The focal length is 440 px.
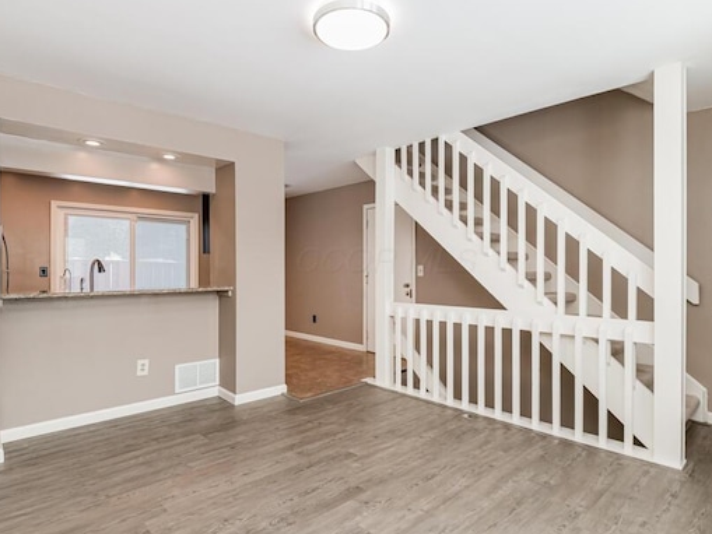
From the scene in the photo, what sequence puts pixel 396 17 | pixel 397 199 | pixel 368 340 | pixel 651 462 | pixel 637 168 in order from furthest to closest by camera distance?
pixel 368 340 > pixel 397 199 > pixel 637 168 > pixel 651 462 > pixel 396 17

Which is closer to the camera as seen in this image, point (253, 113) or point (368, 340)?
point (253, 113)

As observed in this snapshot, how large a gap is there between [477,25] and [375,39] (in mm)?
504

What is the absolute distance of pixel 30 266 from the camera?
5298 mm

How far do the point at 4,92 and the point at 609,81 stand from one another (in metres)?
3.71

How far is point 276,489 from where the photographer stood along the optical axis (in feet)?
7.66

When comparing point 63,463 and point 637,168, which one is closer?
point 63,463

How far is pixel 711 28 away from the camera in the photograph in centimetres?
201

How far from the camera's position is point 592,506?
6.75ft

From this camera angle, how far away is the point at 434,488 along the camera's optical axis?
229 cm

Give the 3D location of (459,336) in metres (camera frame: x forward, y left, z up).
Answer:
(4.70, -1.14, -0.75)

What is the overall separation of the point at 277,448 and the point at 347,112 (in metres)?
2.41

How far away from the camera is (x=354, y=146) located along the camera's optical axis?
4.20 m

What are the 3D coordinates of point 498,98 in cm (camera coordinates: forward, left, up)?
(296, -100, 118)

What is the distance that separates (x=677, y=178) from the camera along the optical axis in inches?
92.8

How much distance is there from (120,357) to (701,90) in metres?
4.59

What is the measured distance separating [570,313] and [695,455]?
3.80ft

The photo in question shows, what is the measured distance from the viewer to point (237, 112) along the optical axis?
334cm

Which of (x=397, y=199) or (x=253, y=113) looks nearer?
(x=253, y=113)

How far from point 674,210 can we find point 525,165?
67.3 inches

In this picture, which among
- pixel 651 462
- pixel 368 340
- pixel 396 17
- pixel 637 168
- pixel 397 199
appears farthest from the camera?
pixel 368 340

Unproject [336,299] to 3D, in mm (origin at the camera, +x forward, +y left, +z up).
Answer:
(6424, 270, -475)

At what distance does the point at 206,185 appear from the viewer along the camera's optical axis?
4470 mm
